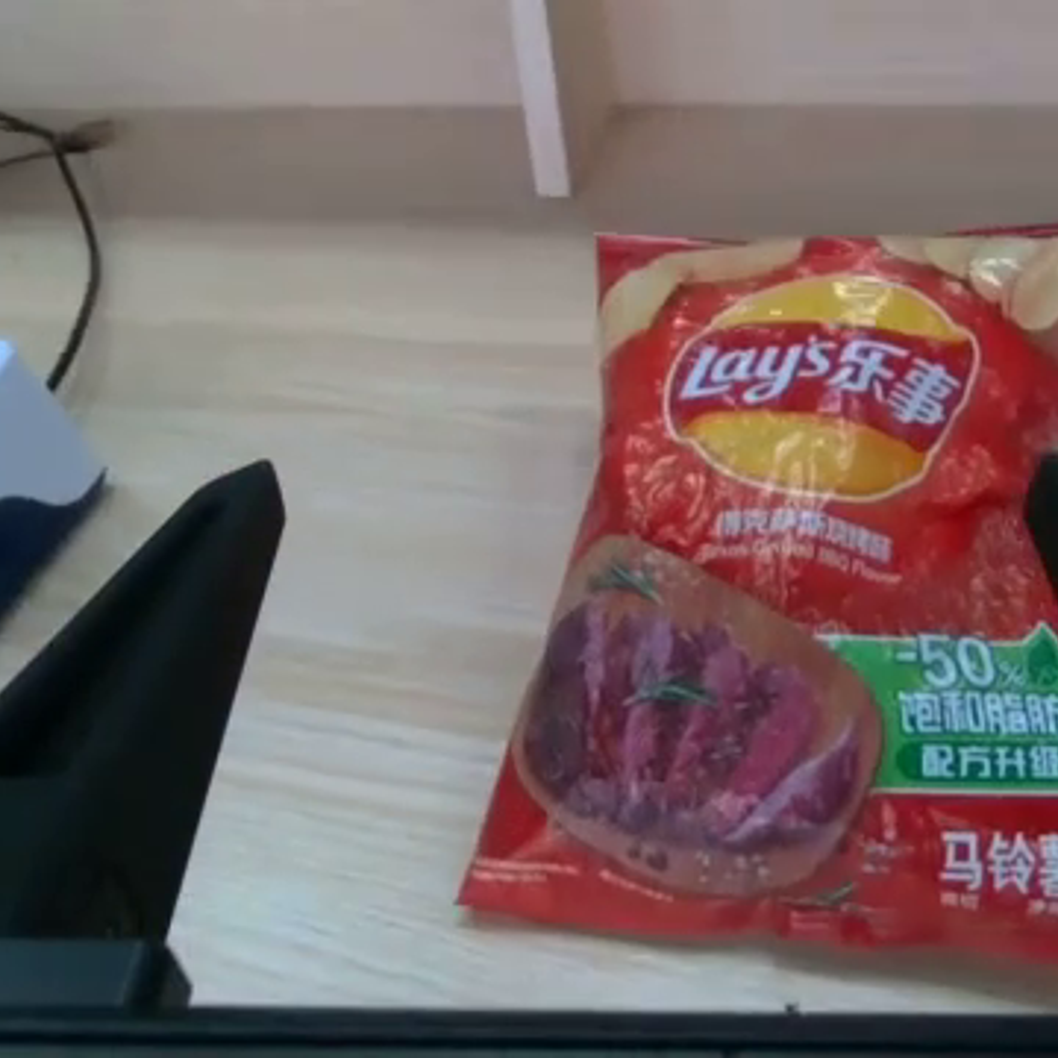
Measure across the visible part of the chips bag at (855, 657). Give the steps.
Real span ≈ 18.3 cm
Edges: (831, 940), (891, 238)
Span in pixels = √((891 - 831)² + (940 - 238)²) = 705 px
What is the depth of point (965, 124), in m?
0.471
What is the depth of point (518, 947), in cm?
24.1
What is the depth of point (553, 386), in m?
0.383
